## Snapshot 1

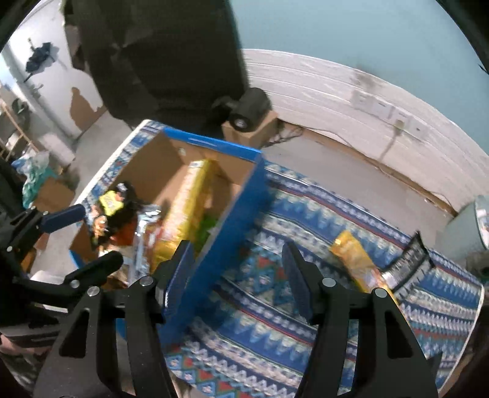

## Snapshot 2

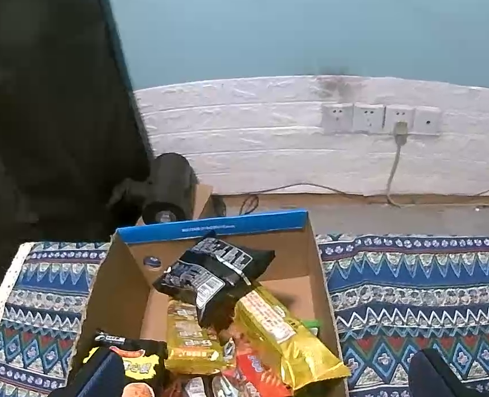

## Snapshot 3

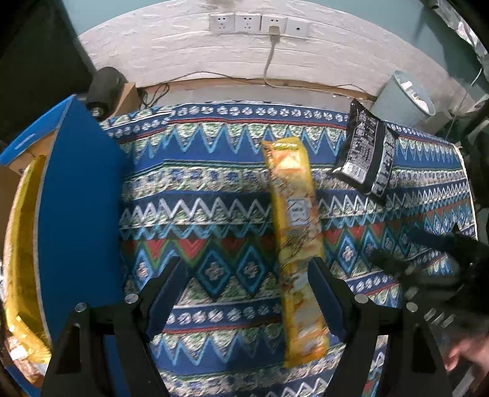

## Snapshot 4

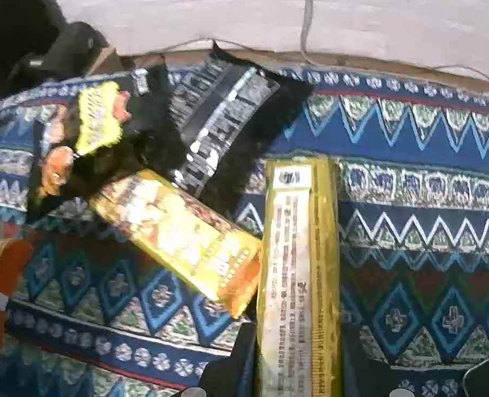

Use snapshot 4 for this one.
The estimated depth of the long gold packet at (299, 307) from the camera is 11.2 centimetres.
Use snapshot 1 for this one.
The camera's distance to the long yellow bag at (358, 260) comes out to 22.3 centimetres.
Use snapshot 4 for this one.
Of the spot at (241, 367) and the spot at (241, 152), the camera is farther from the spot at (241, 152).
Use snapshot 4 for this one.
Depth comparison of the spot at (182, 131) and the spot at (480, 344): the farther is the spot at (182, 131).
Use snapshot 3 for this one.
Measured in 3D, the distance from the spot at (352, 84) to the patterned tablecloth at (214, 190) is 89.2 centimetres.
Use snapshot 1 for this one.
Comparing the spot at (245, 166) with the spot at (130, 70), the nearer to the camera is the spot at (245, 166).
